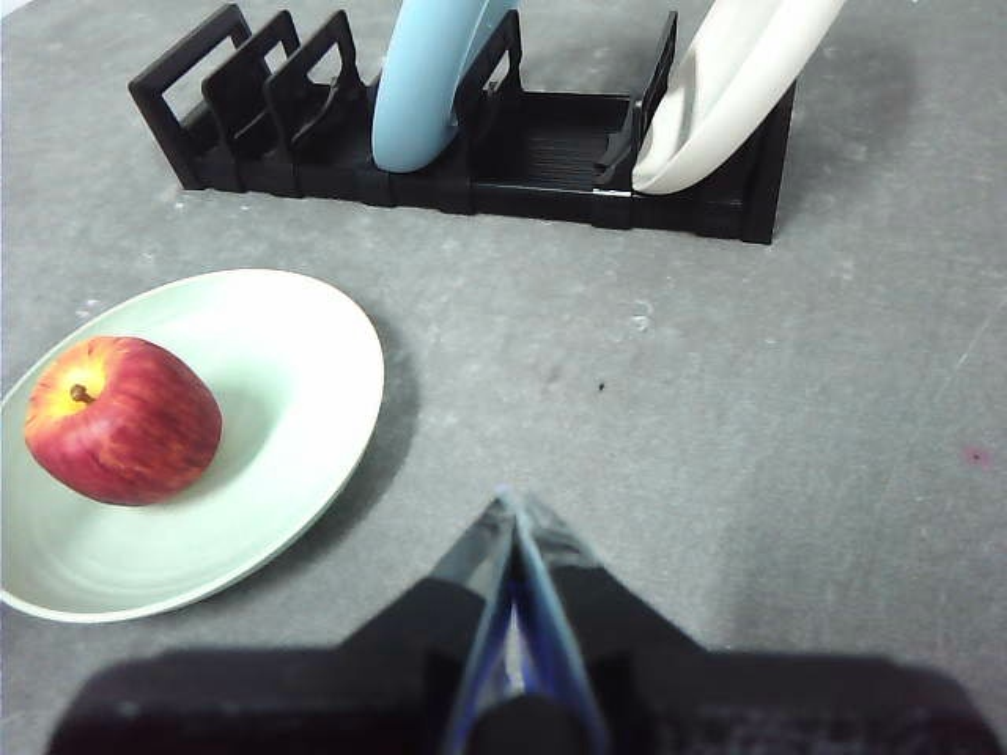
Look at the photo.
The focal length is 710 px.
Query: Would nudging the camera rightward bring the apple closer to the middle of the view?
Result: no
Query: Which way should the plate @ (285, 353) slide to reach the farther side edge of the photo, left or right?
Result: right
Query: If a marble started at the plate @ (285, 353) and rolled straight toward the left edge of the photo, would it cross the photo's centre line?
Result: no
